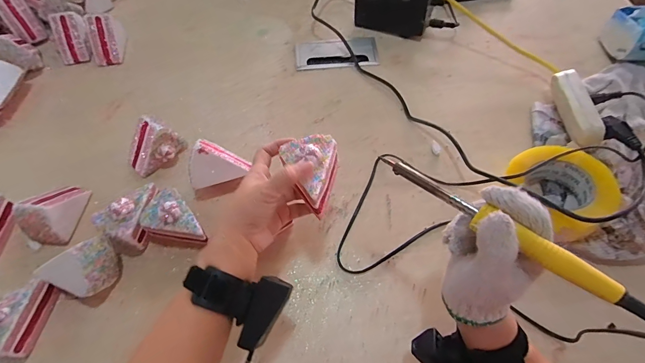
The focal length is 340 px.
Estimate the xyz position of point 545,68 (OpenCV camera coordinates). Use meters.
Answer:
(0.404, -0.204, 0.638)

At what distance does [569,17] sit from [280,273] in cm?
77.5

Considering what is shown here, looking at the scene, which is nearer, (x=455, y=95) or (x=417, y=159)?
(x=417, y=159)

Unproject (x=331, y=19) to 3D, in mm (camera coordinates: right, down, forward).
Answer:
(19, -338, 729)

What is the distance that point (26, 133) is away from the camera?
586 millimetres

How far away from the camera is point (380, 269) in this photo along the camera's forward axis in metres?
0.459

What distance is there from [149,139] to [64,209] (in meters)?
0.149

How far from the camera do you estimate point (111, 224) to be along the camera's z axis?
1.420 feet

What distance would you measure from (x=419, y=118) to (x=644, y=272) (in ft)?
1.213

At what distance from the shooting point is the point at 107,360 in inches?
15.76

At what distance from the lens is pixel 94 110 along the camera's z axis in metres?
0.609

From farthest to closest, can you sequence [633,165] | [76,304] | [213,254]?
[633,165] → [76,304] → [213,254]

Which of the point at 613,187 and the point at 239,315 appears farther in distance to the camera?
the point at 613,187

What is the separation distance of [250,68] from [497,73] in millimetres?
465

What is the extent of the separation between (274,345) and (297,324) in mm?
37

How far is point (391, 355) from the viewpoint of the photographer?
1.334ft

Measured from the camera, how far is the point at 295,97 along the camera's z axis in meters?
0.614

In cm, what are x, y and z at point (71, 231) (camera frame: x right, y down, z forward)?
(-35.8, 7.2, 47.2)

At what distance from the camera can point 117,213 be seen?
0.438 metres

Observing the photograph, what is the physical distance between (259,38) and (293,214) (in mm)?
443

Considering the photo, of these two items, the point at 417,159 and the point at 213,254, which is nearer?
the point at 213,254

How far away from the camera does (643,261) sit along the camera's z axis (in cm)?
46.6

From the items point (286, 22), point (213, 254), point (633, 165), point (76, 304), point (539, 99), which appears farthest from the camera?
point (286, 22)
